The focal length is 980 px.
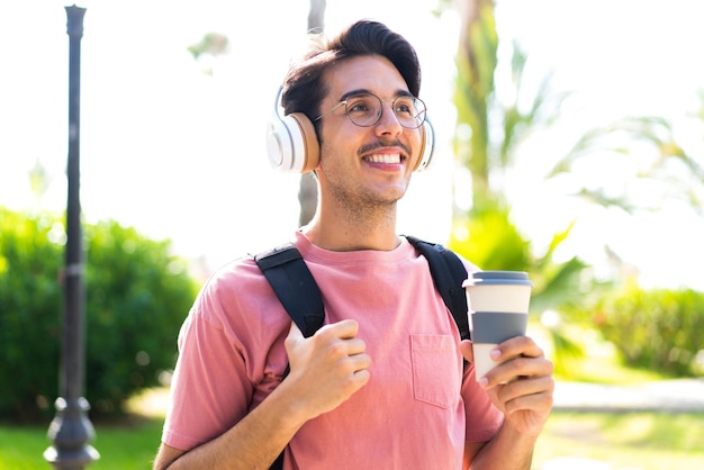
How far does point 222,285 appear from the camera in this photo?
243 centimetres

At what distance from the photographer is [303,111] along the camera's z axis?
2.76 meters

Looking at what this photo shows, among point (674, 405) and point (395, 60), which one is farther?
point (674, 405)

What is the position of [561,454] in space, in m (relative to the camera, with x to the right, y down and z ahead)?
(2.15, 2.25, 10.01)

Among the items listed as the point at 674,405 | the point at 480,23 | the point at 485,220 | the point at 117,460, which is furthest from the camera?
the point at 480,23

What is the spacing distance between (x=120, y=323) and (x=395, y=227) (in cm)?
863

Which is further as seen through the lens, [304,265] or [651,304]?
[651,304]

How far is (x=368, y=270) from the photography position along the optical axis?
2.55 m

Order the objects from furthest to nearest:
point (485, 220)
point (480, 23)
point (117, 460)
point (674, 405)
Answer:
point (480, 23) > point (674, 405) > point (485, 220) > point (117, 460)

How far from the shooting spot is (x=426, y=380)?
2.45m

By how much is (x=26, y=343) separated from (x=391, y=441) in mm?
9008

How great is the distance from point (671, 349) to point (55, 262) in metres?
11.9

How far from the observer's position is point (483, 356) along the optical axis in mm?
2201

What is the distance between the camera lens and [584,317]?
62.8ft

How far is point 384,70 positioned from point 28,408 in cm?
950

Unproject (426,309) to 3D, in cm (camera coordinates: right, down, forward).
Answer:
(20, 20, 257)

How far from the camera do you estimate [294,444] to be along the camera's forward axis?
238cm

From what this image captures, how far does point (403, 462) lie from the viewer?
2383 millimetres

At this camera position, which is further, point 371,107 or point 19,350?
point 19,350

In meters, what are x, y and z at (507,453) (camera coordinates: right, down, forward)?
(0.41, 0.57, 2.54)

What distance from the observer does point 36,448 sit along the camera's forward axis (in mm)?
9359

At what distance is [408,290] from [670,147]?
65.8 feet

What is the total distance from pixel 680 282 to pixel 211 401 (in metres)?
17.4
